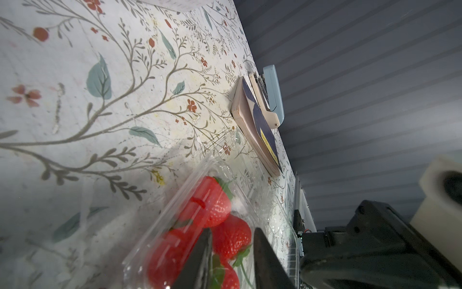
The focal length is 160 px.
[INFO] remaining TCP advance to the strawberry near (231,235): 1.9 cm
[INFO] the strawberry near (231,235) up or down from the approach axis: down
